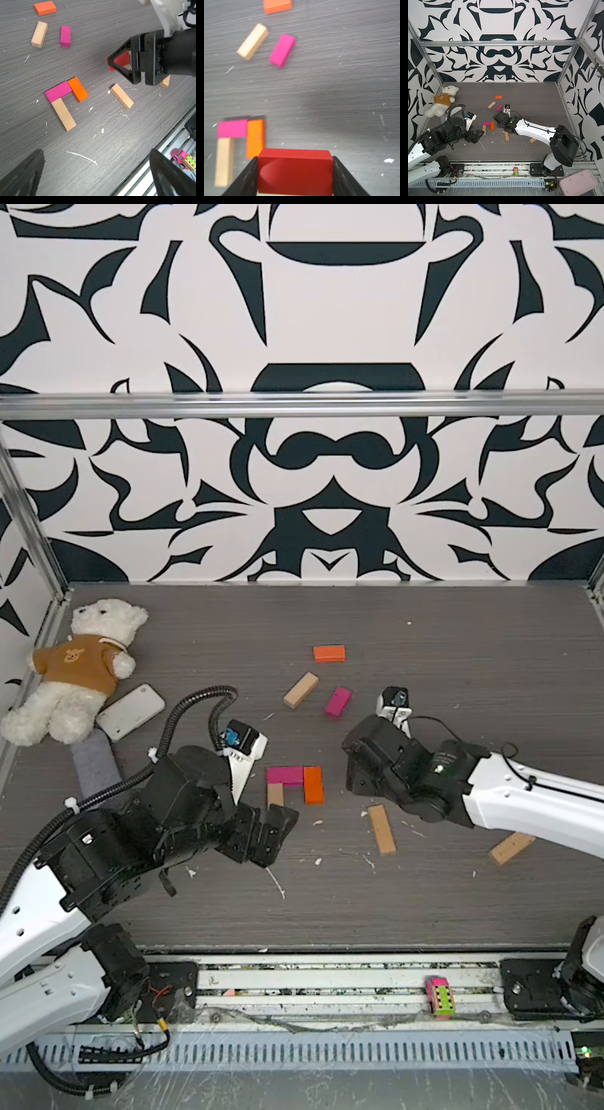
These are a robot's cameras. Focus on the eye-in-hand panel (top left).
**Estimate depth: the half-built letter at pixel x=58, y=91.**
0.268 m.

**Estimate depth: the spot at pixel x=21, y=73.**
0.268 m.

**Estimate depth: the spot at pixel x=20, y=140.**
0.230 m.

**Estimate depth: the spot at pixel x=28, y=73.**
0.273 m.

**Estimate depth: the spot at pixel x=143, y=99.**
0.353 m.

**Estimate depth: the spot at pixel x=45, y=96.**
0.270 m.

